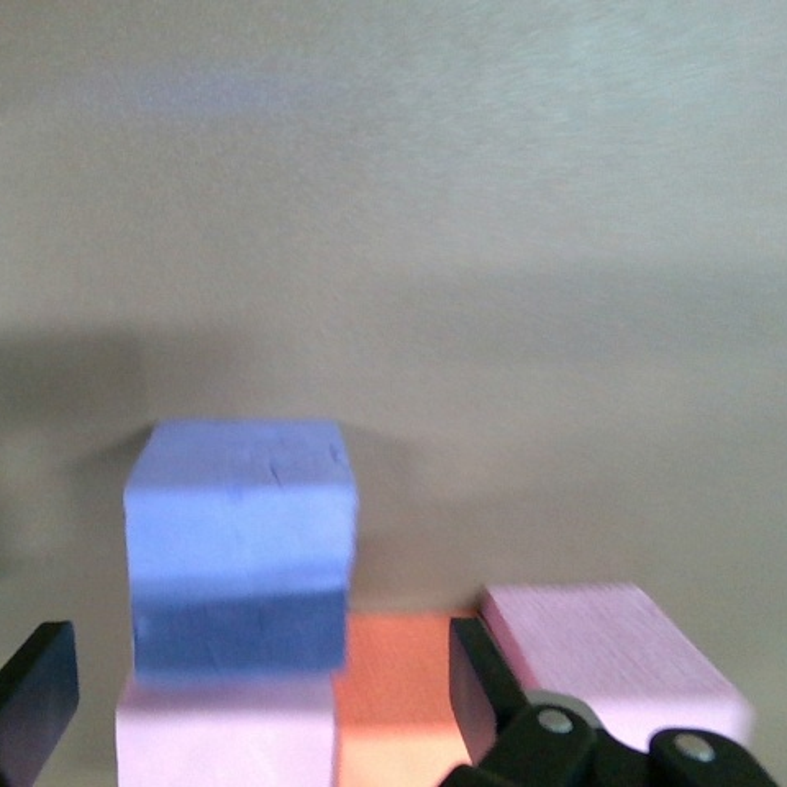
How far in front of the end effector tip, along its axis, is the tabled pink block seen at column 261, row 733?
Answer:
About 1.1cm.
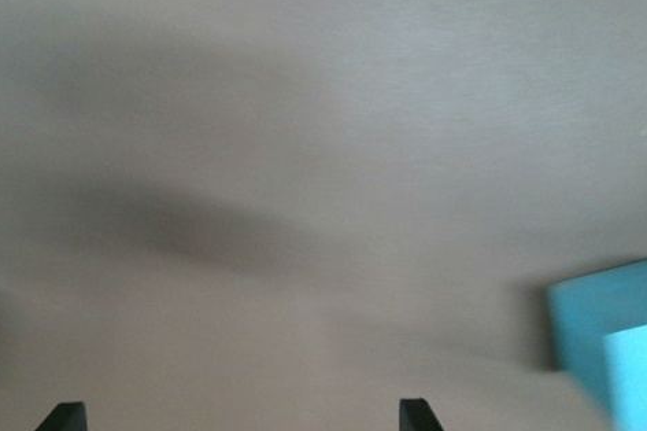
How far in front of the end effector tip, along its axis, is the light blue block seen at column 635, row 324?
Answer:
About 8.4cm.
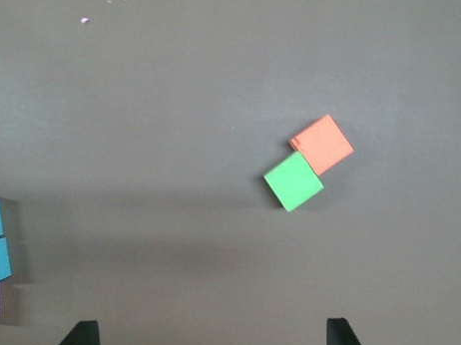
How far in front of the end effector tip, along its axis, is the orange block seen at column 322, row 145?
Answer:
About 35.7cm.
